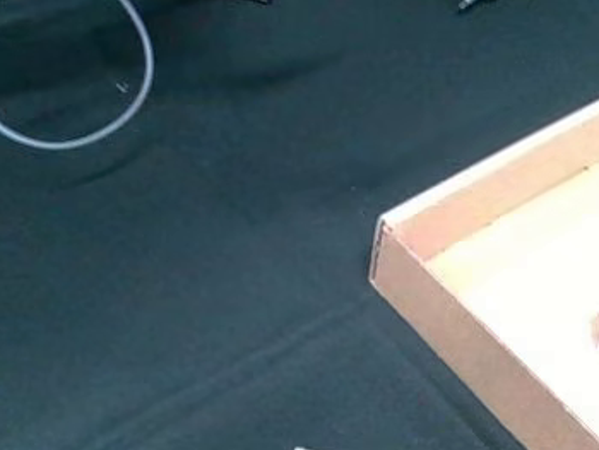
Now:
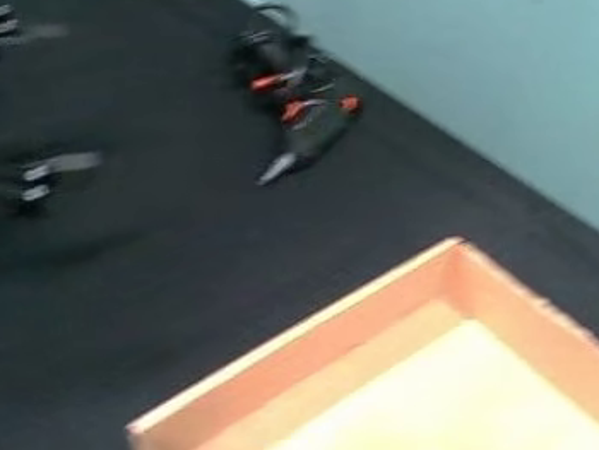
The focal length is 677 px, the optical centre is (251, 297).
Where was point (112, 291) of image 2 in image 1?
[313, 112]
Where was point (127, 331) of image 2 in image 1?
[335, 149]
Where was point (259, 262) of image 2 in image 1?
[466, 87]
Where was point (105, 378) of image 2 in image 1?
[319, 193]
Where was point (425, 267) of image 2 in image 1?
out of view
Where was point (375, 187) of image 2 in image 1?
[585, 15]
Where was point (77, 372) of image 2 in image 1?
[289, 186]
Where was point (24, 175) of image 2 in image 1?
out of view
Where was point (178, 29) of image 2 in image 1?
out of view
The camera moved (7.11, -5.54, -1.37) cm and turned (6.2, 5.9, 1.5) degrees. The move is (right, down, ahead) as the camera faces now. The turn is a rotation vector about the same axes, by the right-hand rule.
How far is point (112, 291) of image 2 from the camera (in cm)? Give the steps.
Same point in image 1: (313, 112)
Lens distortion: small
Corrected for the turn = (313, 112) rotated by (-6.2, -5.9, -1.5) degrees = (239, 189)
Parallax in x = 239 - 112 = 127 px
Pixels from centre = 239 - 251 = -12 px
Depth = (focal length × move right - pixels from centre × move ahead) / parallax = (677 × 7.11 - (-12) × (-1.37)) / 127 = (4813.47 - 16.44) / 127 = 4797.03 / 127 = 37.8 cm
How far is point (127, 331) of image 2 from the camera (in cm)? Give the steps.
Same point in image 1: (335, 149)
Lens distortion: small
Corrected for the turn = (335, 149) rotated by (-6.2, -5.9, -1.5) degrees = (261, 224)
Parallax in x = 261 - 127 = 134 px
Pixels from centre = 261 - 251 = 10 px
Depth = (focal length × move right - pixels from centre × move ahead) / parallax = (677 × 7.11 - 10 × (-1.37)) / 134 = (4813.47 - (-13.7)) / 134 = 4827.17 / 134 = 36.0 cm
